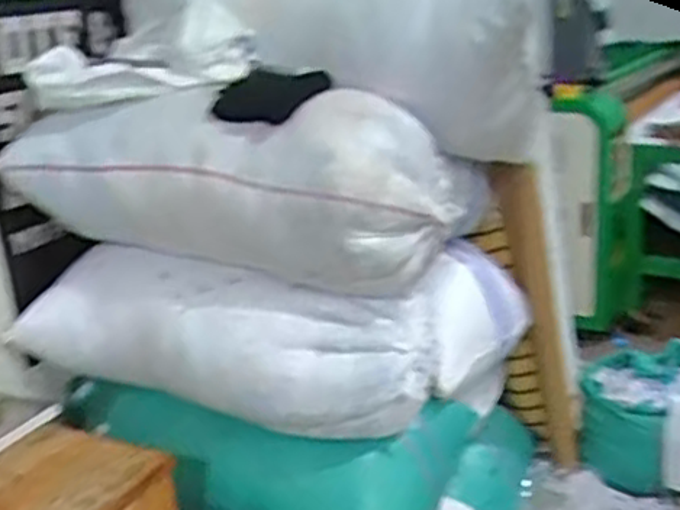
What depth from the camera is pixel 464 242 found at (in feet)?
7.534

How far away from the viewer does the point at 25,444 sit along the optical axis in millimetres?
1609

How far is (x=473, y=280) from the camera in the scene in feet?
7.254

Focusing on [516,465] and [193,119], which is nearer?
[193,119]

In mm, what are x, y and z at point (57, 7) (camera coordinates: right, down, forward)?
(-704, -616, 2152)

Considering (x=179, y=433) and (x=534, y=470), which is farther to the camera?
(x=534, y=470)

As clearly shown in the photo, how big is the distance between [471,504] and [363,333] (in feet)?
2.585

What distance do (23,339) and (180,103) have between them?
69.3 centimetres

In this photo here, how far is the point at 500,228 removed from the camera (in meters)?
2.503

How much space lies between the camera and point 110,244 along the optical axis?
194.6 cm

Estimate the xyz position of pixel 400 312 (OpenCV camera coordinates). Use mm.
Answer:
(130, 122, 1810)

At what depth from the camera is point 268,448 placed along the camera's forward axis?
6.203 feet

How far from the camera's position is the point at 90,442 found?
1573mm

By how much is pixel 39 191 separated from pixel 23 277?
214mm

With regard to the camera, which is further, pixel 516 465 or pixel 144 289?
pixel 516 465

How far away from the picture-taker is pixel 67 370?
2.047 metres

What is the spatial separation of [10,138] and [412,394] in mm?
1104

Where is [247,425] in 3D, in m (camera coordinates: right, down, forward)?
(-0.205, 0.378, 1.894)

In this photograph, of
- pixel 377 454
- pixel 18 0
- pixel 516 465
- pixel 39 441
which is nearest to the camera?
pixel 39 441

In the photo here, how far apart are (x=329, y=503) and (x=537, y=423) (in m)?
1.105

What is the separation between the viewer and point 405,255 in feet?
5.687

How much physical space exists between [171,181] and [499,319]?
106.0 cm

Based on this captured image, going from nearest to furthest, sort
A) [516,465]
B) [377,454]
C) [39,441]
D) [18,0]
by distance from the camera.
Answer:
[39,441] → [377,454] → [18,0] → [516,465]
